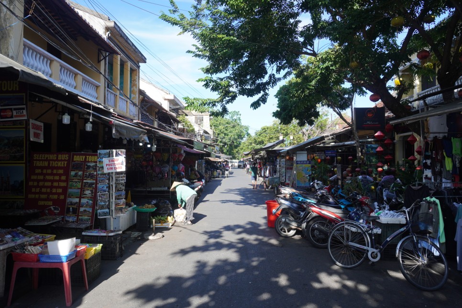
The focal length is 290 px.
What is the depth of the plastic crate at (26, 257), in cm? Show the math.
Endpoints: (12, 256), (38, 258)
Actual size ≈ 34.4 cm
Size in the image = √((38 − 12)² + (258 − 256)²) = 26 px
Distance = focal length × actual size / size in the image = 290 × 34.4 / 26 = 383.7 cm
